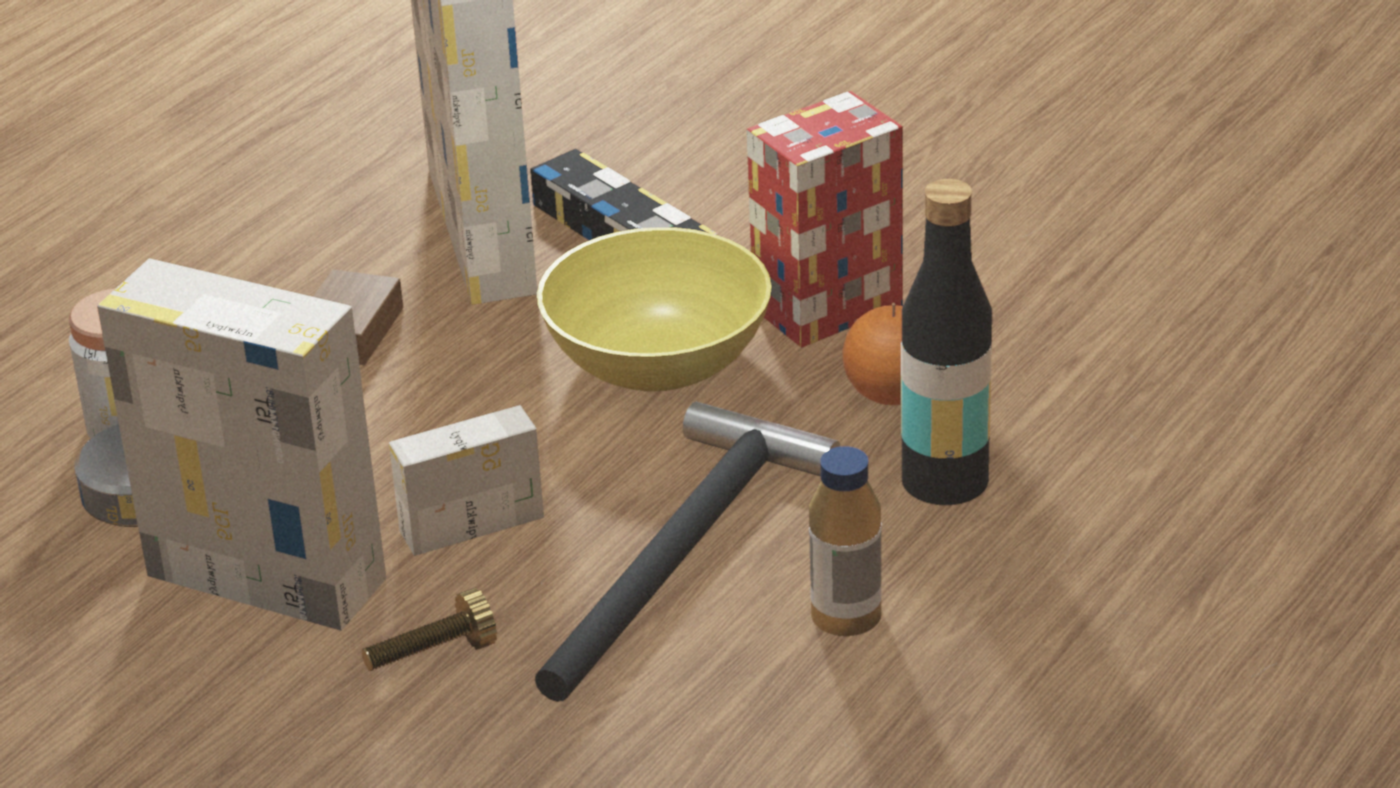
### distance camera the hammer at 680,531
Measure in centimetres.
Seen from the camera, the hammer at 680,531 lies at a depth of 196 cm.

### distance camera the bottle at 946,359
Measure in centimetres.
Seen from the camera, the bottle at 946,359 lies at a depth of 194 cm.

### distance camera point 1279,145
Measure in centimetres.
Seen from the camera, point 1279,145 lies at a depth of 238 cm.

### distance camera point 150,544
Measure in centimetres.
Seen from the camera, point 150,544 lies at a depth of 196 cm.

